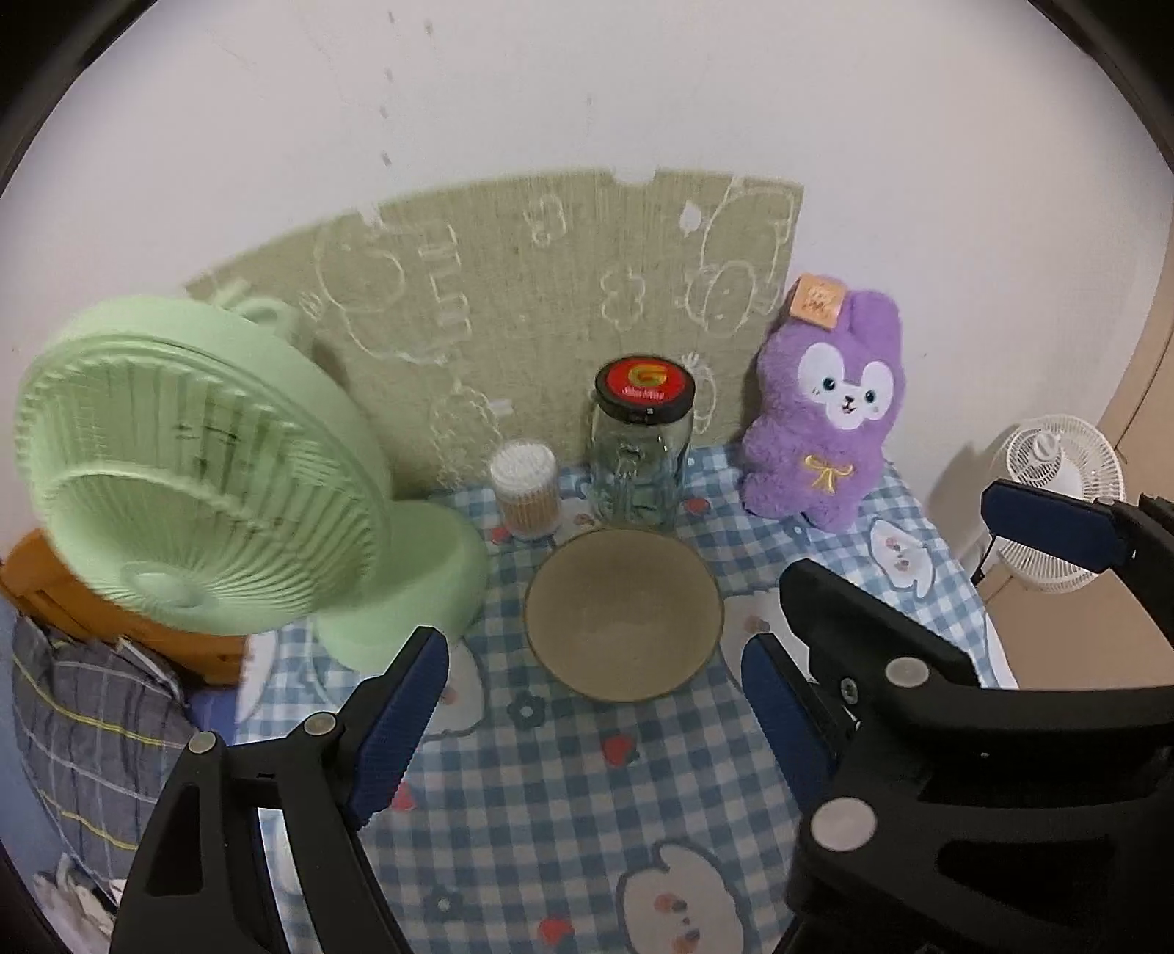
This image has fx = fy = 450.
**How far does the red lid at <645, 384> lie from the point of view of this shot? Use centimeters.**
30.5 centimeters

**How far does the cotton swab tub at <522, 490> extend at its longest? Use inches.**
3.3 inches

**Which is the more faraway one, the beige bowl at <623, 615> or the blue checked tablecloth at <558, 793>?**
the beige bowl

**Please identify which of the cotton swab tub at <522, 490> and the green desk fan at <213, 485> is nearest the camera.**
the green desk fan

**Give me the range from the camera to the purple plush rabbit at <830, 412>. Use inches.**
12.6 inches

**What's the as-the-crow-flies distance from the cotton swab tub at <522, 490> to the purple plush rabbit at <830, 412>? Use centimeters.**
25.5 centimeters

